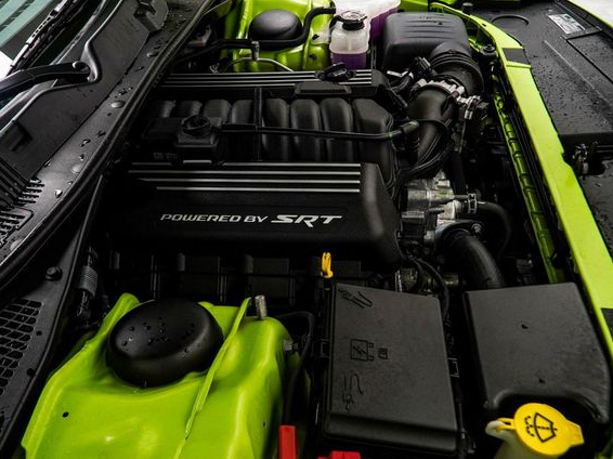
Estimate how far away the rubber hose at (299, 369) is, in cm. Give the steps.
Edges: (285, 313), (291, 422)
Real size: about 15.8 cm
Size in the image = sqrt((291 - 285)^2 + (422 - 313)^2) = 109 px
Focal length: about 520 px
Distance = focal length * real size / size in the image = 520 * 15.8 / 109 = 75.4 cm
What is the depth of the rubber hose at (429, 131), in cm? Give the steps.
Edges: (448, 94), (414, 164)
Real size: about 16.0 cm
Size in the image = sqrt((448 - 414)^2 + (164 - 94)^2) = 78 px
Distance = focal length * real size / size in the image = 520 * 16.0 / 78 = 106.7 cm
